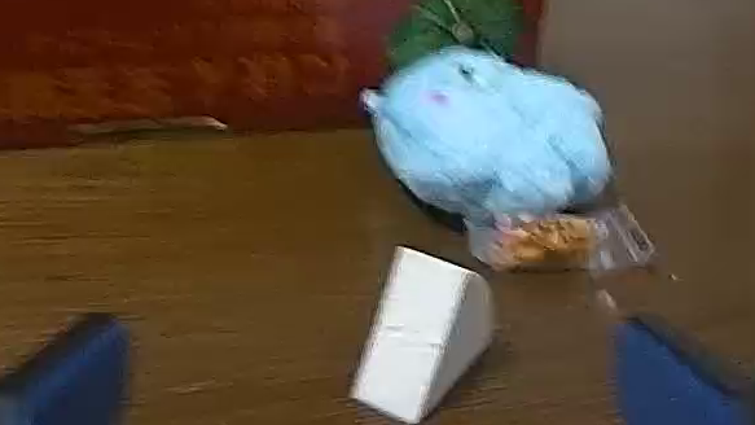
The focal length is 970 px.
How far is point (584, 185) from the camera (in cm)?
34.4
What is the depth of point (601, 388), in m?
0.27
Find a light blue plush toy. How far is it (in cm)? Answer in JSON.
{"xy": [490, 131], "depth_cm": 33.8}
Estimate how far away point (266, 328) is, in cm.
28.1
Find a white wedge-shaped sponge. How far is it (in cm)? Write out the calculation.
Pixel: (421, 354)
Edges: (402, 424), (454, 264)
Apparent size = sqrt((454 - 402)**2 + (424 - 264)**2) = 168 px
Physical size ~ 4.6 cm
Distance from the camera = focal length * physical size / apparent size = 970 * 4.6 / 168 = 26.6 cm
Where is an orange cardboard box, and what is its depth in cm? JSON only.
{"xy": [121, 53], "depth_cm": 35.4}
